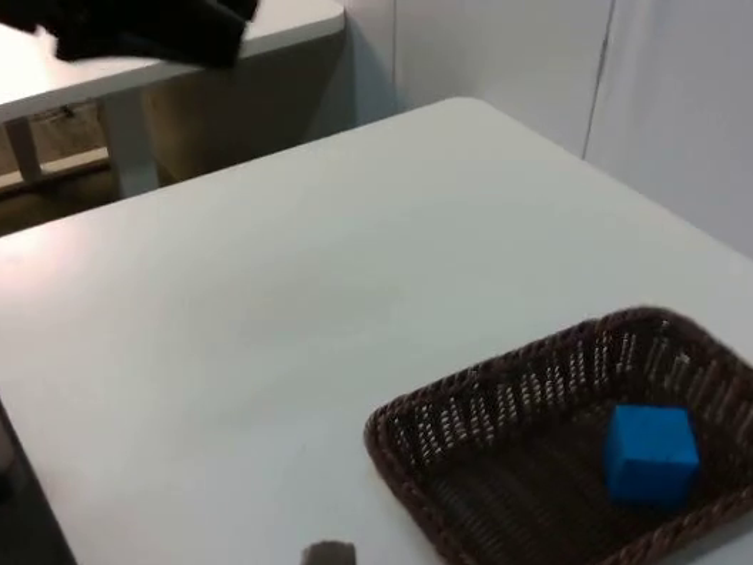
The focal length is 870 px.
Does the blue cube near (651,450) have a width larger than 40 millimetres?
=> yes
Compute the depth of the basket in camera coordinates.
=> 675 millimetres
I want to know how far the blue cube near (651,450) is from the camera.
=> 602 millimetres
